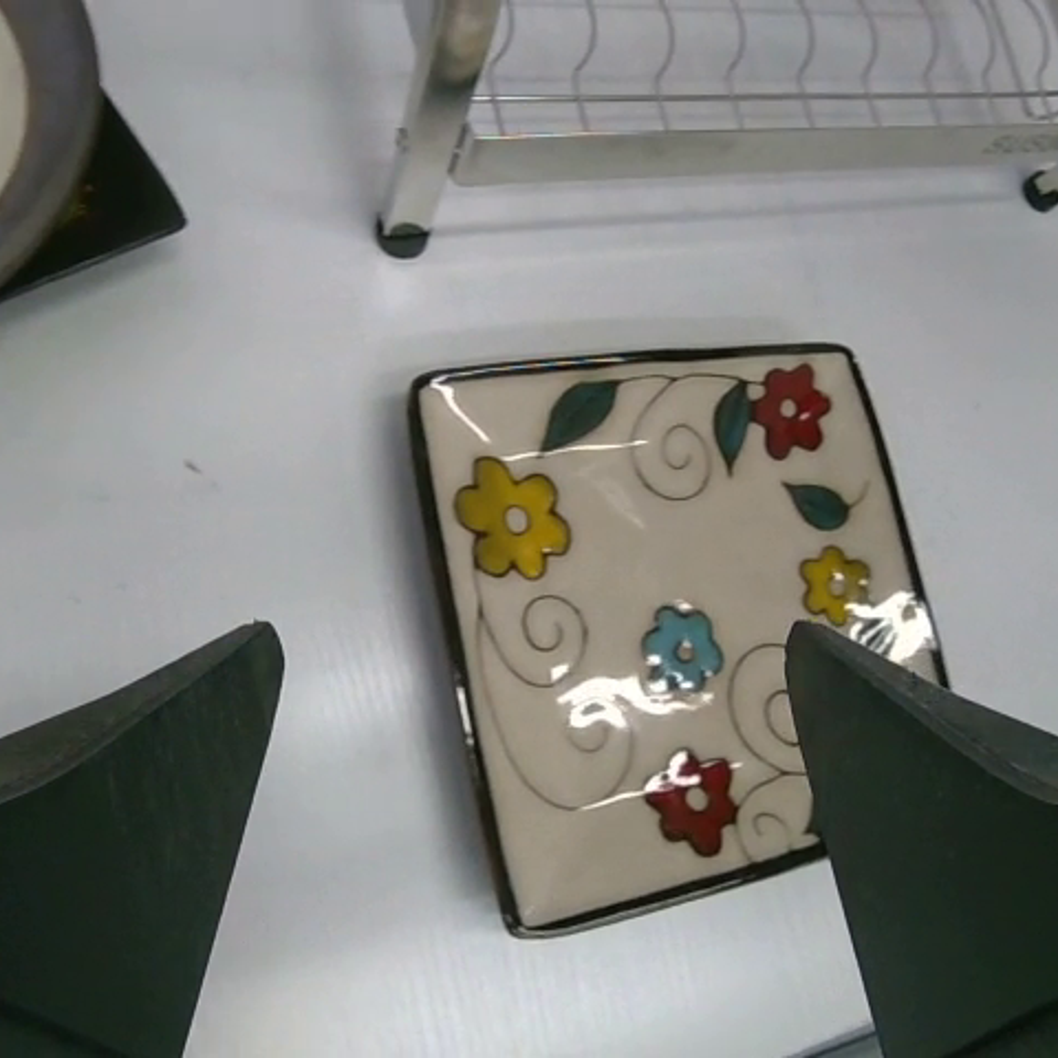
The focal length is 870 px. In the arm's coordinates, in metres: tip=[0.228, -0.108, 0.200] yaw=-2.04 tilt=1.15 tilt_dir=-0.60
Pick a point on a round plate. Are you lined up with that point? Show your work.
Round plate: at (54, 38)
Going straight down, the gripper lands at: (394, 704)
Error right in the picture ≈ -0.136 m
Error up in the picture ≈ 0.227 m
Picture right, in the arm's axes = (cos(yaw), sin(yaw)) = (cos(-2.04), sin(-2.04)) = (-0.452, -0.892)
Picture up, in the arm's axes = (-sin(yaw), cos(yaw)) = (0.892, -0.452)
Move = error right × picture right + error up × picture up = -0.136 × (-0.452, -0.892) + 0.227 × (0.892, -0.452) = (0.264, 0.019) m
Goal = tip + move = (0.228, -0.108) + (0.264, 0.019) = (0.492, -0.089) m
Distance to move = √(0.264² + 0.019²) = 0.265 m
Lined up (within 0.02 m)? 0.265 ≥ 0.02, so no
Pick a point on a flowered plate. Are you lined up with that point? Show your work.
Flowered plate: at (640, 516)
Going straight down, the gripper lands at: (394, 704)
Error right in the picture ≈ 0.094 m
Error up in the picture ≈ 0.076 m
Picture right, in the arm's axes = (cos(yaw), sin(yaw)) = (cos(-2.04), sin(-2.04)) = (-0.452, -0.892)
Picture up, in the arm's axes = (-sin(yaw), cos(yaw)) = (0.892, -0.452)
Move = error right × picture right + error up × picture up = 0.094 × (-0.452, -0.892) + 0.076 × (0.892, -0.452) = (0.025, -0.118) m
Goal = tip + move = (0.228, -0.108) + (0.025, -0.118) = (0.253, -0.226) m
Distance to move = √(0.025² + (-0.118)²) = 0.121 m
Lined up (within 0.02 m)? 0.121 ≥ 0.02, so no
